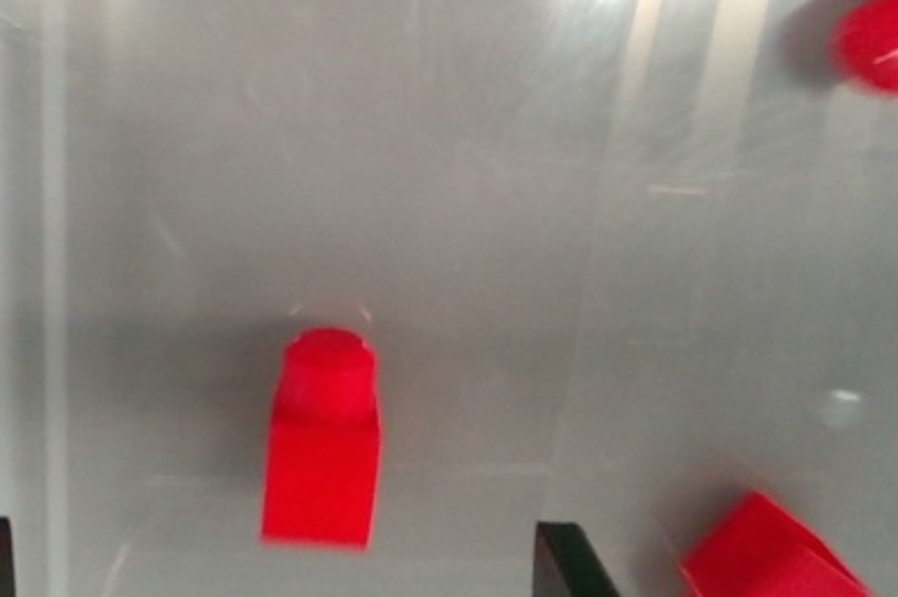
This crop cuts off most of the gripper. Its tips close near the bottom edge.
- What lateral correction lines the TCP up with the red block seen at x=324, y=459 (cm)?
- Right 0.9 cm.
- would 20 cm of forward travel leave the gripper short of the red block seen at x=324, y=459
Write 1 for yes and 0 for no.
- 0
